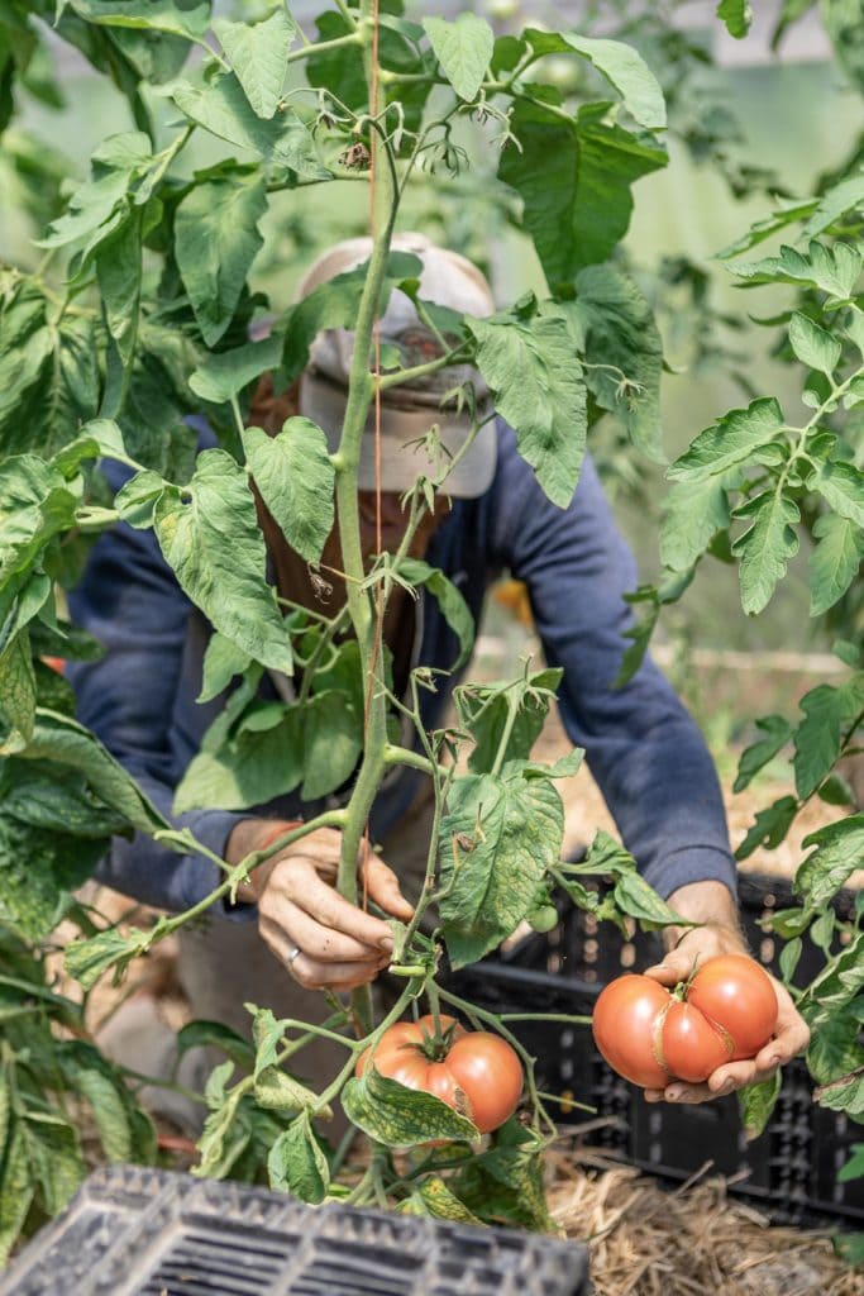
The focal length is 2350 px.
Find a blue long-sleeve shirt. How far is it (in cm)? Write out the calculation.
Pixel: (473, 557)
Edges: (74, 682), (664, 682)
Size in pixels = 664 - 74 = 590 px
Real size ≈ 53.3 cm
Distance from the camera = focal length · real size / size in pixels = 2350 · 53.3 / 590 = 212.3 cm
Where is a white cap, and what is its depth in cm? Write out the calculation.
Pixel: (415, 394)
Edges: (368, 238), (448, 492)
Size in pixels = √((448 - 368)² + (492 - 238)²) = 266 px
Real size ≈ 22.0 cm
Distance from the camera = focal length · real size / size in pixels = 2350 · 22.0 / 266 = 194.4 cm
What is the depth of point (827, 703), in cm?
177.3
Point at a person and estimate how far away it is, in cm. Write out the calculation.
Pixel: (472, 552)
Edges: (304, 280), (653, 1096)
Size in pixels = √((653 - 304)² + (1096 - 280)²) = 888 px
Real size ≈ 77.8 cm
Distance from the camera = focal length · real size / size in pixels = 2350 · 77.8 / 888 = 205.9 cm
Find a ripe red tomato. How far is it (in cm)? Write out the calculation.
Pixel: (686, 1021)
Edges: (596, 1043), (776, 997)
Size in pixels = √((776 - 596)² + (1043 - 997)²) = 186 px
Real size ≈ 13.3 cm
Distance from the camera = focal length · real size / size in pixels = 2350 · 13.3 / 186 = 168.0 cm
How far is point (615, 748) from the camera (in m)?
2.018
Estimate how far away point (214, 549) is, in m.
1.570
